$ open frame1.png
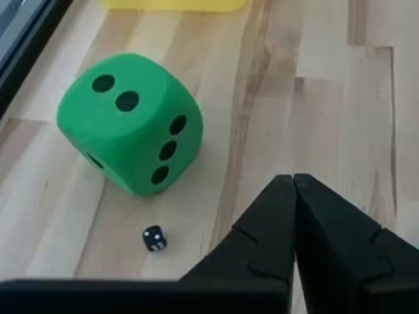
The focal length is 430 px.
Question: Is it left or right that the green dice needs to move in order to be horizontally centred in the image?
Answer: right

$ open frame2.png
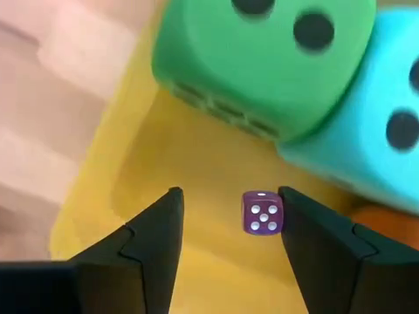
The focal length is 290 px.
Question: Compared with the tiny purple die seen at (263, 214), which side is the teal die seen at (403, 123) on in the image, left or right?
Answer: right

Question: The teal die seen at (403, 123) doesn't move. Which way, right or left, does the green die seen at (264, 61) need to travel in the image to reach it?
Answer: right

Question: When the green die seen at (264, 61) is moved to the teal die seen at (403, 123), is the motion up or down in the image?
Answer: down

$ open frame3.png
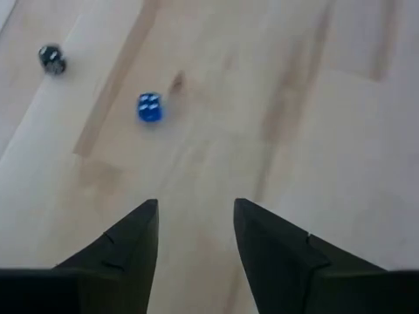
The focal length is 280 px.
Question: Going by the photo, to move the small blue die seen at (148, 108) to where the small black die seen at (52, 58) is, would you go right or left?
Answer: left

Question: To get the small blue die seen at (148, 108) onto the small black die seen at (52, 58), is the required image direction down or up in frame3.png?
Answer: up

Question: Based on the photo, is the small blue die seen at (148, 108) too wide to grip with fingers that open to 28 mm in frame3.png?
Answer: no

